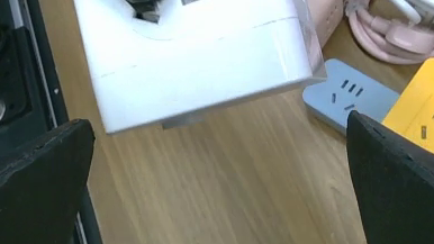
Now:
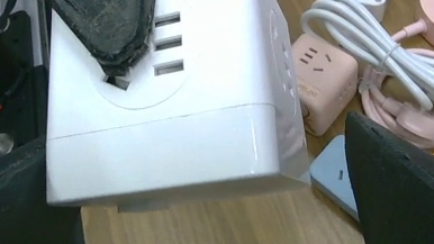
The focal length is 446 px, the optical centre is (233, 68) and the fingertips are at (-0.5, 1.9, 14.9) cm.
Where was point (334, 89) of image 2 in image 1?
[320, 13]
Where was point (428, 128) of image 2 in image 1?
[418, 42]
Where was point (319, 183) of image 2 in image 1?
[314, 109]
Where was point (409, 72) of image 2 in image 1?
out of view
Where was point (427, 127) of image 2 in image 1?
[417, 41]
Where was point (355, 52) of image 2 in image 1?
out of view
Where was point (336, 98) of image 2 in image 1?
[323, 22]
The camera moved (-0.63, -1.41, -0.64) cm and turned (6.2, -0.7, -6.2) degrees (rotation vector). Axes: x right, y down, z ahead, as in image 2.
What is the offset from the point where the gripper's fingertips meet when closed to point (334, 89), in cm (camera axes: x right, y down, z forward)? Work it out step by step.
Same point in image 1: (320, 13)
Lens distortion: small
Without the rotation = (320, 13) rotated by (-6.2, 0.7, 6.2) degrees = (328, 71)
Parallax in y = 71 - 89 = -18 px
Pixels from centre = 71 - 68 = 3 px
Depth = (focal length * move down - pixels from centre * move ahead) / parallax = (446 * (-1.41) - 3 * (-0.64)) / (-18) = (-628.86 - (-1.92)) / (-18) = -626.94 / (-18) = 34.8 cm
Right of the camera = (x - centre x) * depth / focal length = (334 - 233) * 34.8 / 446 = 7.9 cm
Down from the camera = (y - centre y) * depth / focal length = (89 - 68) * 34.8 / 446 = 1.6 cm
From the fingertips = (right, down, depth) - fingertips = (7.9, 1.6, 34.8) - (-0.5, 1.9, 14.9) = (8.4, -0.3, 19.9) cm
If I closed now, would that point be between the fingertips? no
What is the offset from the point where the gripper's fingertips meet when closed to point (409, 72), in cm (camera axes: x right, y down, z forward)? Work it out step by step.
Same point in image 1: out of view, so can't triangulate
Depth by eye ≈ 33.6 cm
Right of the camera = (x - centre x) * depth / focal length = (409 - 233) * 33.6 / 446 = 13.3 cm
Down from the camera = (y - centre y) * depth / focal length = (72 - 68) * 33.6 / 446 = 0.3 cm
From the fingertips = (right, down, depth) - fingertips = (13.3, 0.3, 33.6) - (-0.5, 1.9, 14.9) = (13.8, -1.6, 18.7) cm
If I closed now, would that point be between the fingertips? no
